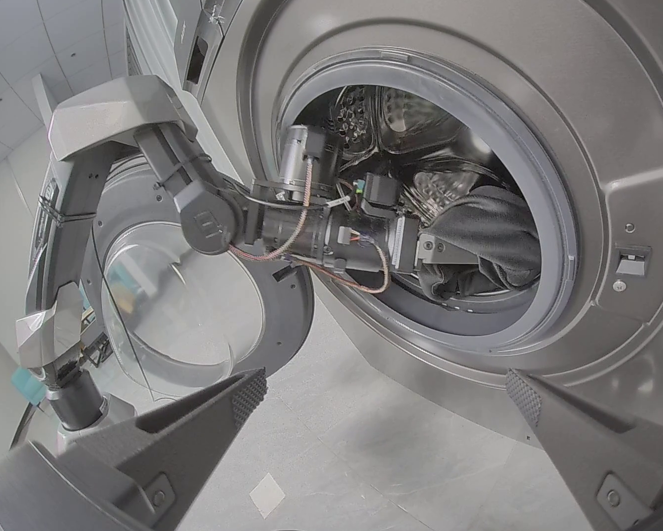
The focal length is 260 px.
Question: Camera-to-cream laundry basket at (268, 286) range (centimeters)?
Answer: not in frame

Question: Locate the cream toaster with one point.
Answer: not in frame

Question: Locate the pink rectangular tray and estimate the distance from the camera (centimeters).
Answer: not found

